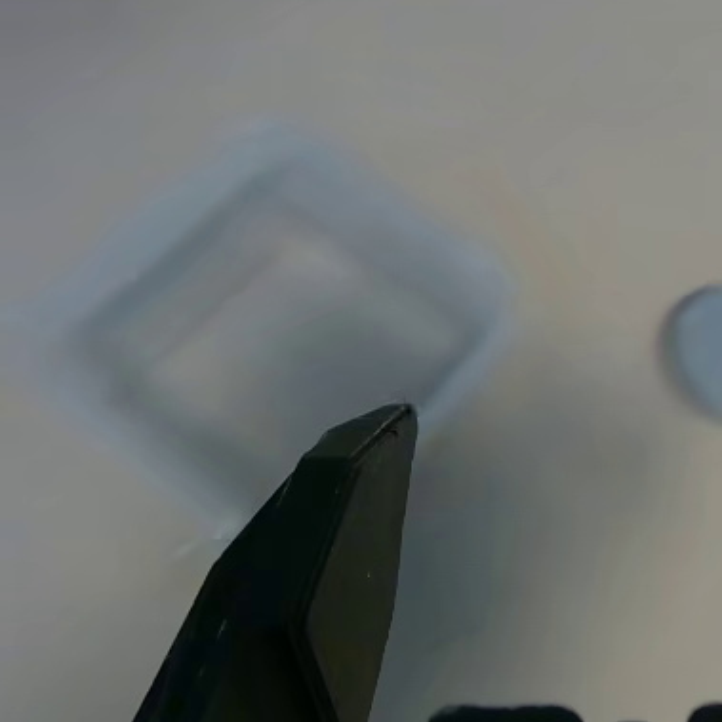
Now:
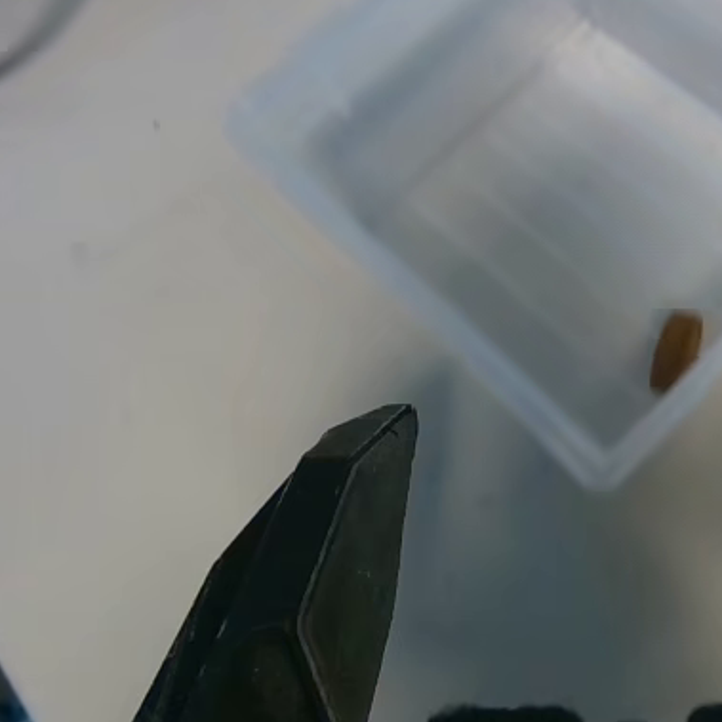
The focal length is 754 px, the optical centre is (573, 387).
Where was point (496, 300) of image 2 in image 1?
[224, 453]
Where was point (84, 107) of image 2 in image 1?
out of view
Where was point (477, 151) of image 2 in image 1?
[208, 336]
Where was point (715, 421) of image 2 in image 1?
hidden
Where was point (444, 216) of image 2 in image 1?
[182, 390]
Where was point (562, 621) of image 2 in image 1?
hidden
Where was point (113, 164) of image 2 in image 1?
out of view
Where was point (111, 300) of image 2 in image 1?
out of view
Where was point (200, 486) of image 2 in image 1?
out of view
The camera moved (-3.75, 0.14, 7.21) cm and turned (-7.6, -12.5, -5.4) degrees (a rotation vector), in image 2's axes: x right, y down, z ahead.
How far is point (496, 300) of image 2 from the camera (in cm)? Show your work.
In image 1: (224, 453)
Lens distortion: small
With the camera's turn undone = (224, 453) rotated by (7.6, 12.5, 5.4) degrees = (408, 328)
Disparity in x = 408 - 496 = -88 px
Pixels from centre = 408 - 573 = -165 px
Depth = (focal length · move right - pixels from centre · move ahead) / disparity = (754 · (-3.75) - (-165) · 7.21) / (-88) = (-2827.5 - (-1189.65)) / (-88) = -1637.85 / (-88) = 18.6 cm
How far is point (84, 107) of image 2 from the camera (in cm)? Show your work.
In image 1: out of view, so can't triangulate
Estimated depth ≈ 23.1 cm
